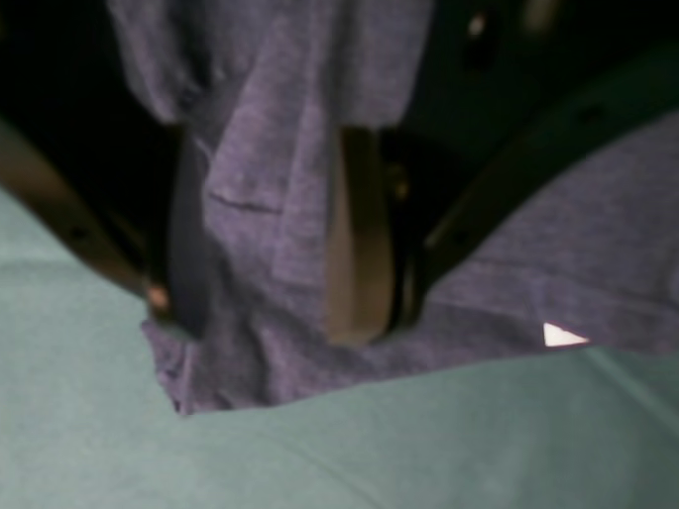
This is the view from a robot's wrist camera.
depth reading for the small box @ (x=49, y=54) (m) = No small box in view
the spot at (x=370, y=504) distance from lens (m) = 0.266
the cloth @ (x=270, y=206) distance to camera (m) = 0.197
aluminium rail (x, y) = No aluminium rail visible
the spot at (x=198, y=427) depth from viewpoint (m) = 0.258
